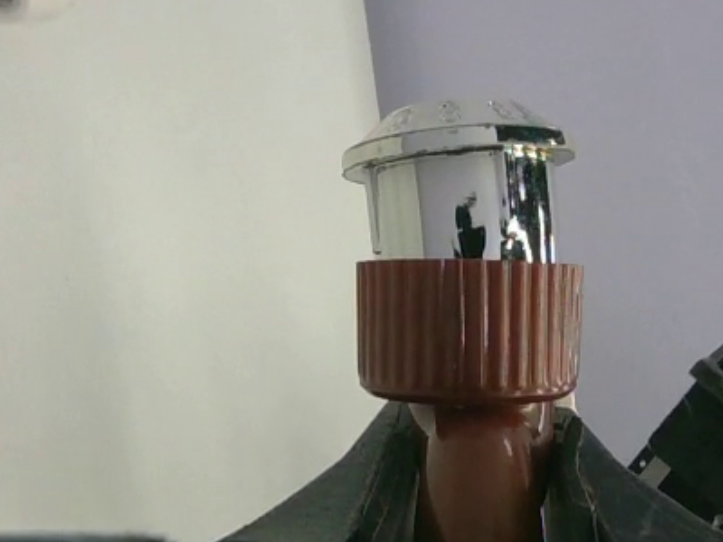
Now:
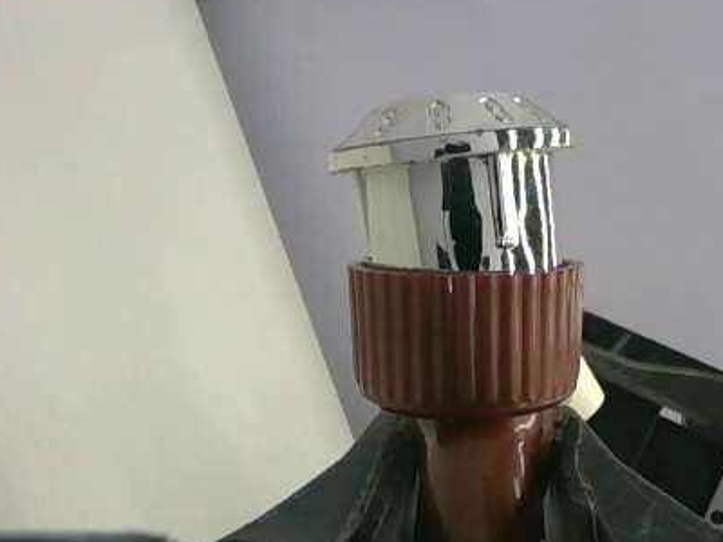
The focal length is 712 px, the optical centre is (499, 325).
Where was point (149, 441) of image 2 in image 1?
[234, 327]
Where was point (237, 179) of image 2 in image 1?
[356, 88]
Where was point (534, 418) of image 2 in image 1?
moved
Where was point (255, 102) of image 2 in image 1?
[385, 13]
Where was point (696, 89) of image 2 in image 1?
out of view
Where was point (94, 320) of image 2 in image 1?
[207, 198]
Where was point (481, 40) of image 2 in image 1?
out of view
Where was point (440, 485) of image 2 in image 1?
on the gripper
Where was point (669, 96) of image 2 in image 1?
out of view
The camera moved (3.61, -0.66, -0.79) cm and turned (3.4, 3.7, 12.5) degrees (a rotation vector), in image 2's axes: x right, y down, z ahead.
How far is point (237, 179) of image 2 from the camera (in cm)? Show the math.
Match in image 1: (356, 88)
Lens distortion: small
Without the rotation = (356, 88) rotated by (-3.4, -3.7, -12.5) degrees = (267, 171)
Shift in x = 267 - 237 = 30 px
Pixels from centre = 267 - 499 = -232 px
Depth = (focal length × move right - pixels from centre × move ahead) / shift = (712 × 3.61 - (-232) × (-0.79)) / 30 = (2570.32 - 183.28) / 30 = 2387.04 / 30 = 79.6 cm
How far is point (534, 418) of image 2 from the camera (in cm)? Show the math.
Match in image 1: it moved, so can't triangulate
Depth by eye ≈ 11.0 cm
